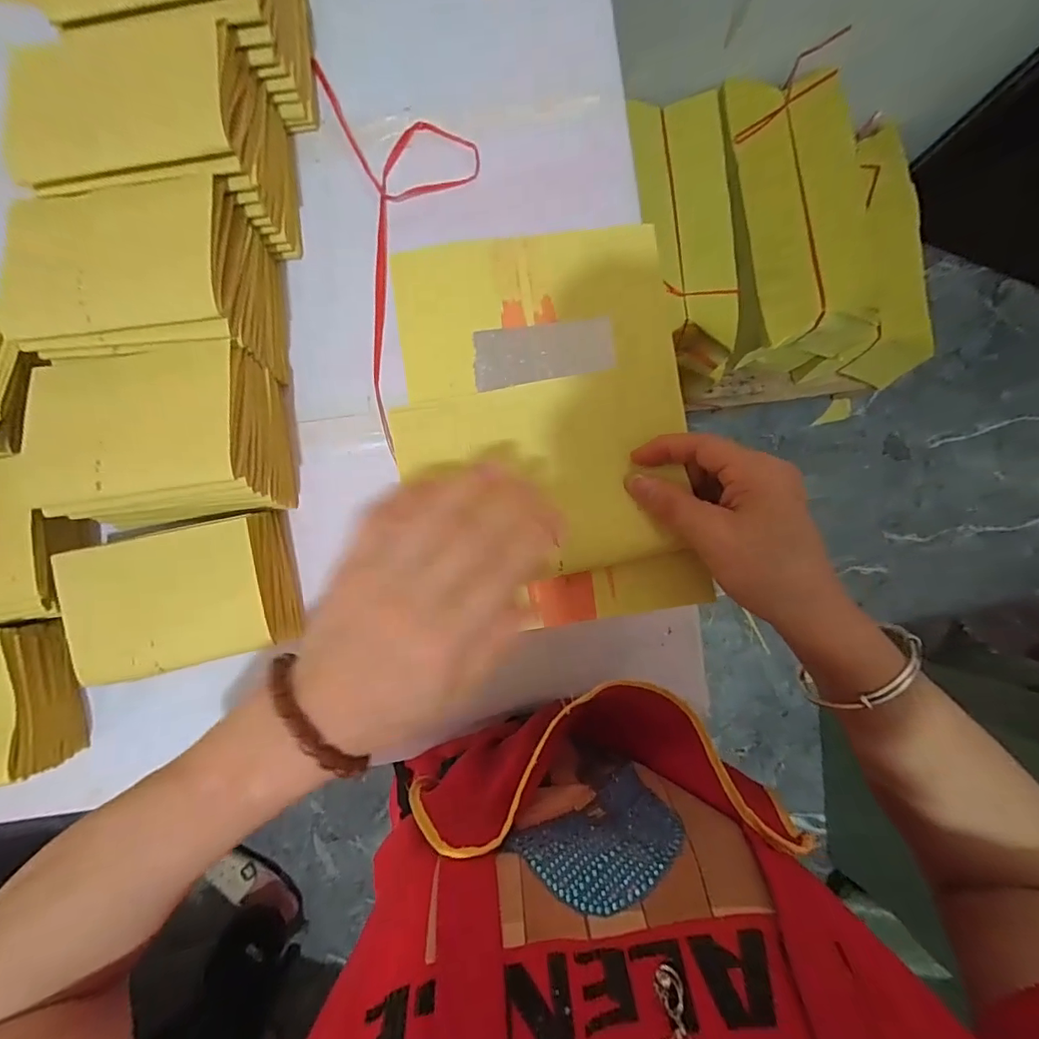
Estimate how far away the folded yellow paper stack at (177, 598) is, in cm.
42.8
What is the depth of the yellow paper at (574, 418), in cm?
28.5
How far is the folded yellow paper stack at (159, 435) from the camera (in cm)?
41.8
